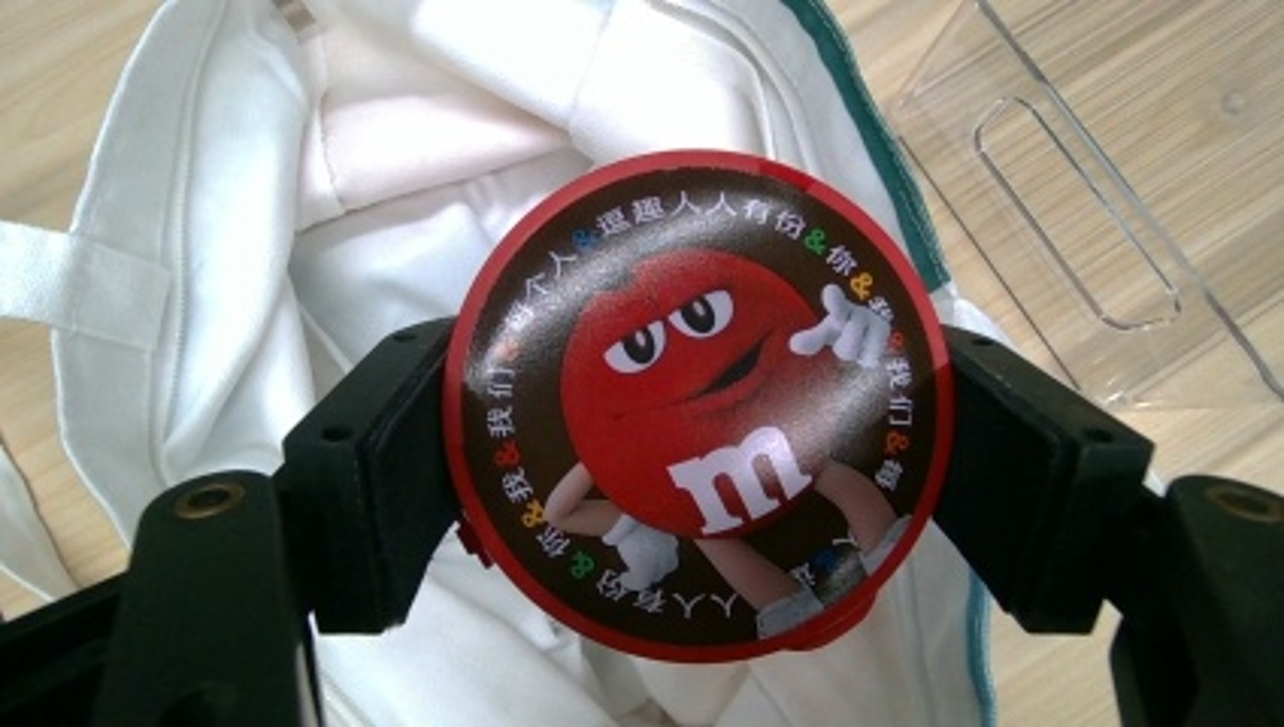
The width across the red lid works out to 6.6cm.
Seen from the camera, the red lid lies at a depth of 8.5cm.
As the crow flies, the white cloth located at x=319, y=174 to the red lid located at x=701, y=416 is 20.1cm.
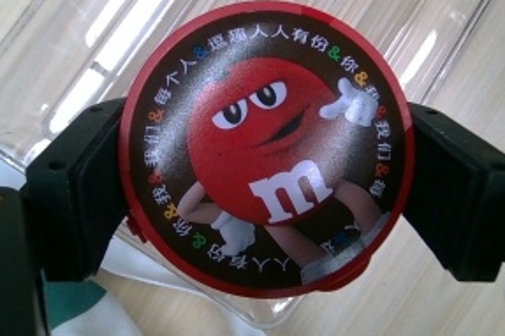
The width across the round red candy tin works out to 6.6cm.
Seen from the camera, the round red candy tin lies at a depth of 8.4cm.
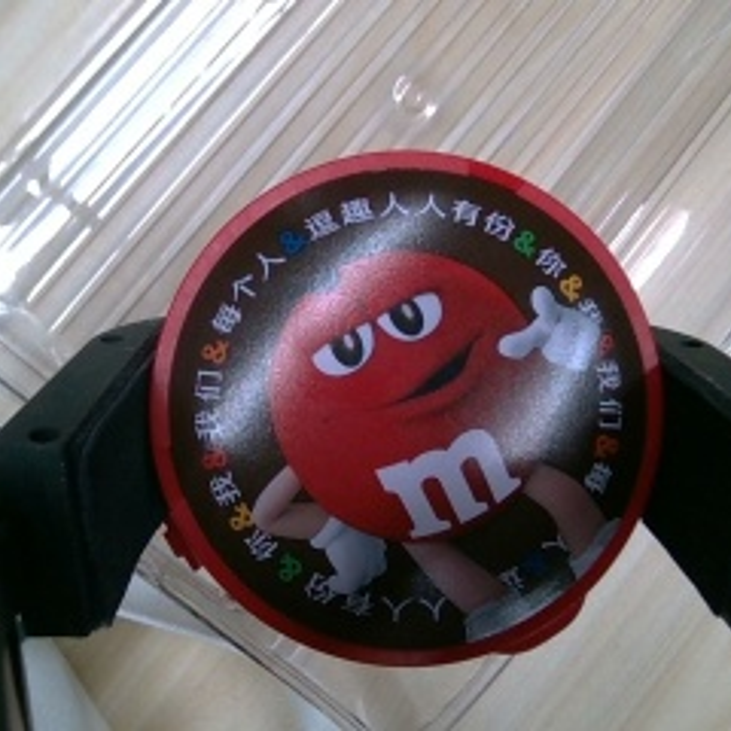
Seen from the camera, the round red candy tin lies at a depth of 8.4cm.
